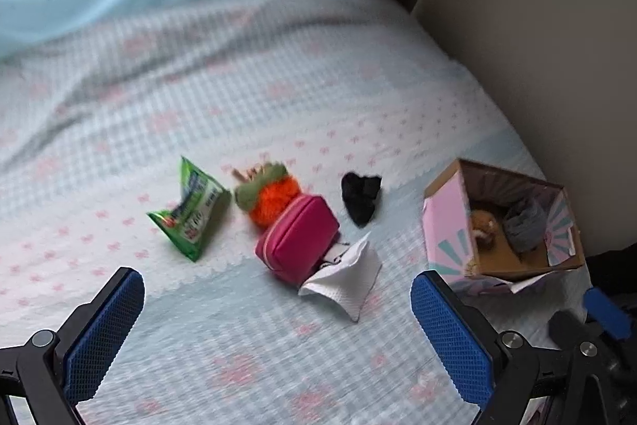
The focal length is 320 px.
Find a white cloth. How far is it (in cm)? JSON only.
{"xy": [343, 279], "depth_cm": 36.1}
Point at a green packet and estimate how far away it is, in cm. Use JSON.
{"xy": [190, 214], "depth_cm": 35.5}
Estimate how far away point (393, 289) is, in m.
0.406
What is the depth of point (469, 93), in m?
0.672
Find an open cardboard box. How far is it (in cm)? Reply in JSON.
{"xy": [449, 235], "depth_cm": 39.9}
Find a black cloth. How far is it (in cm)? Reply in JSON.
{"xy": [361, 196], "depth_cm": 43.9}
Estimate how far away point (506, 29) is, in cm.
66.9
